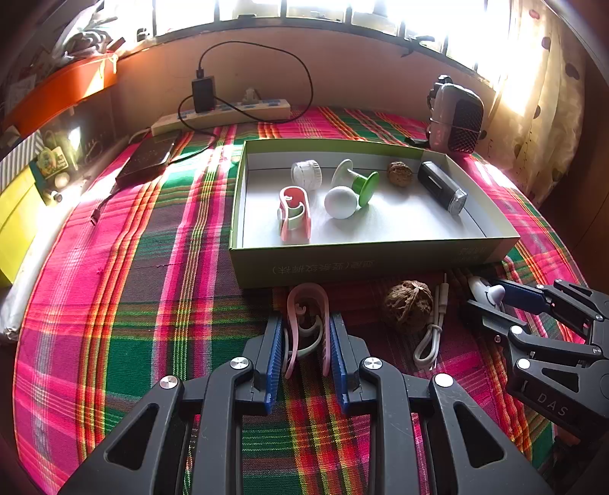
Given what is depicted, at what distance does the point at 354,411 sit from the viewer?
0.064 metres

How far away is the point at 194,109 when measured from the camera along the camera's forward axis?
35.3cm

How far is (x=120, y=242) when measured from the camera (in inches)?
6.25

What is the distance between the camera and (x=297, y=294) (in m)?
0.131

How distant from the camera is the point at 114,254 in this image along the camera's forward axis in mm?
151

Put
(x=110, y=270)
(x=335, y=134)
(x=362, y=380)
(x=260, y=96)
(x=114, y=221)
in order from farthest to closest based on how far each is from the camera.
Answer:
1. (x=260, y=96)
2. (x=335, y=134)
3. (x=114, y=221)
4. (x=110, y=270)
5. (x=362, y=380)

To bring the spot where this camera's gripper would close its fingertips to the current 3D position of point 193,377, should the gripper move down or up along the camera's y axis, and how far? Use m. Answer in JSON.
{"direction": "down", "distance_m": 0.029}

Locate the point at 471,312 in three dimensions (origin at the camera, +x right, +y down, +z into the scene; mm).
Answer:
(110, 35, 122)

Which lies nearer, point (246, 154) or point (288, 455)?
point (288, 455)

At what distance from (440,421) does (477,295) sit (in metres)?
0.111

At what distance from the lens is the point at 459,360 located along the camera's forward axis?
0.115 metres

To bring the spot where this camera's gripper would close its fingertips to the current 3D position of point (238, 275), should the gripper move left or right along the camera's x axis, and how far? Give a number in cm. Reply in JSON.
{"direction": "left", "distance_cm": 3.7}

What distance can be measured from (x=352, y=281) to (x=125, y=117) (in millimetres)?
587

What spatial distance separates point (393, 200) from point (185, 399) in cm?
22.2

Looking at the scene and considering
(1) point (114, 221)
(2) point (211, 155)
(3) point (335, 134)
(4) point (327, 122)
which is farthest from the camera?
(4) point (327, 122)

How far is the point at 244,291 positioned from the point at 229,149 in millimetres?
214

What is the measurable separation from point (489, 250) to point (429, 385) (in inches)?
5.81

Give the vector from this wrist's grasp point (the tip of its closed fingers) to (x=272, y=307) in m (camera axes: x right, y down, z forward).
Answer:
(-0.018, -0.006, 0.005)

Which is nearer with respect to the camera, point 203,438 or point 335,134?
point 203,438

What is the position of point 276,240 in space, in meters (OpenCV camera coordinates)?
(-0.020, -0.013, 0.166)

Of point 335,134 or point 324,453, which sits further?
point 335,134

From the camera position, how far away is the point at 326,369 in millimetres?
109

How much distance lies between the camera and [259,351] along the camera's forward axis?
0.086 meters

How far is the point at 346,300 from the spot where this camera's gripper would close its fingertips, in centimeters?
2.9

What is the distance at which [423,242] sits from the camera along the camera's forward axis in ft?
0.418

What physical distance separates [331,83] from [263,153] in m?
0.365

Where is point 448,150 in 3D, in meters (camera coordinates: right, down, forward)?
(0.239, -0.179, 0.306)
